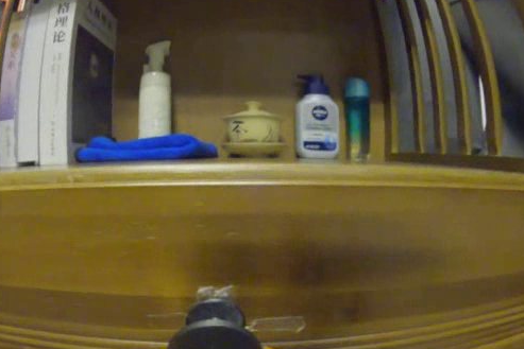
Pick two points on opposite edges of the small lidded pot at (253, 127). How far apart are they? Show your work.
Real span ≈ 7.0 cm
Edges: (225, 129), (281, 129)
Apparent span = 281 − 225 = 56 px
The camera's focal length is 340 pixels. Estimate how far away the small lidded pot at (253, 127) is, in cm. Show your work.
Distance = focal length × real span / apparent span = 340 × 7.0 / 56 = 42.5 cm
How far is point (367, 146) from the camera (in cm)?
47.5
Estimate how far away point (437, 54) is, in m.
0.300
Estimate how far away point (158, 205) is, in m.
0.145
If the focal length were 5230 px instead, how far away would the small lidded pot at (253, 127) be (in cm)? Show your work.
Distance = focal length × real span / apparent span = 5230 × 7.0 / 56 = 653.8 cm
